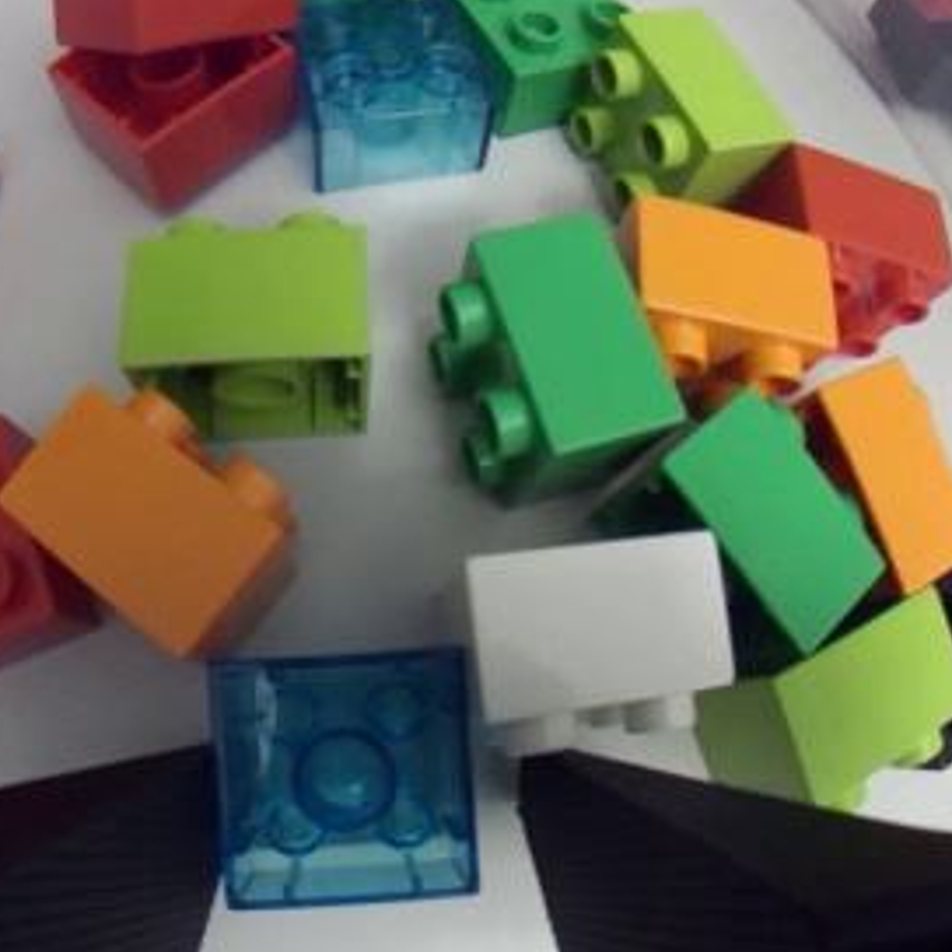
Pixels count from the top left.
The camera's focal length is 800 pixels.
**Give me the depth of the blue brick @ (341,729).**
96 millimeters

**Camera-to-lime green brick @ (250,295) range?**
94 millimeters

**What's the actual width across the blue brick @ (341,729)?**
31 millimeters

